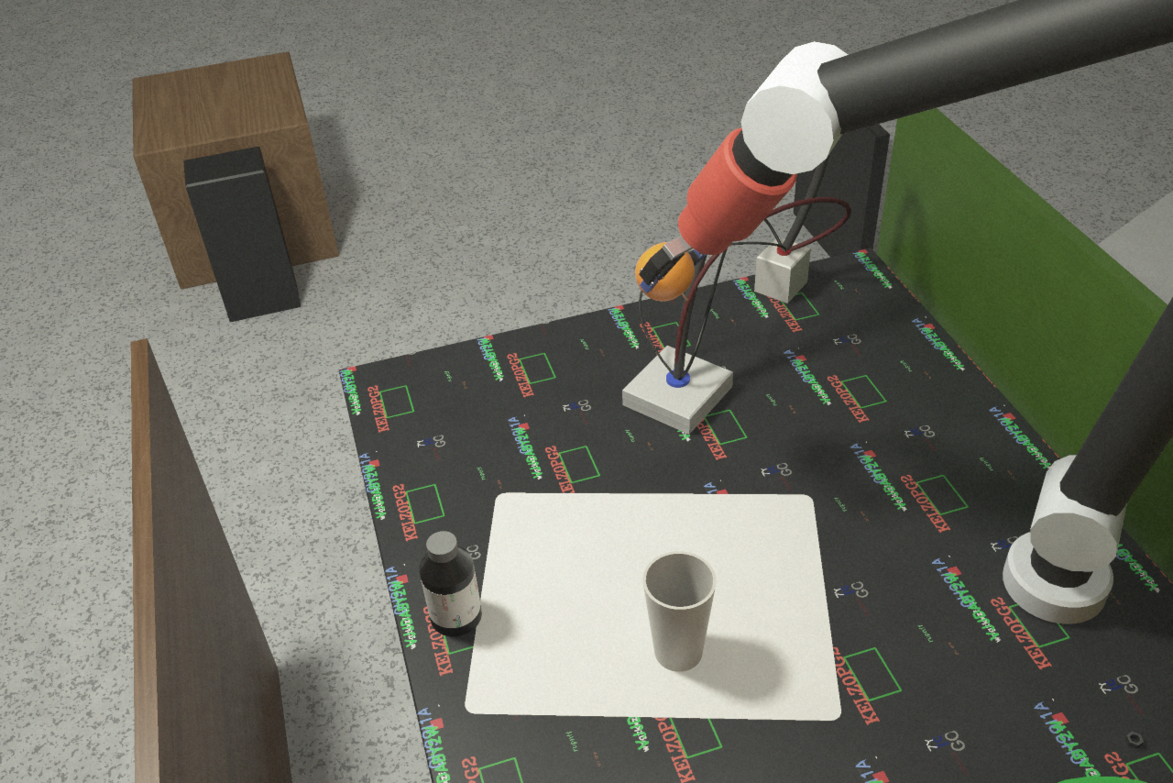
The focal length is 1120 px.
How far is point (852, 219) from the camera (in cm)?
249.9
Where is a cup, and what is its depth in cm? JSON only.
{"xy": [674, 623], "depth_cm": 105.9}
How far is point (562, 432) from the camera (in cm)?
139.0
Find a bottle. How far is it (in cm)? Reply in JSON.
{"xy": [450, 586], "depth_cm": 111.4}
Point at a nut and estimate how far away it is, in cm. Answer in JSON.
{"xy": [1136, 738], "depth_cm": 104.4}
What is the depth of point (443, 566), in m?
1.110
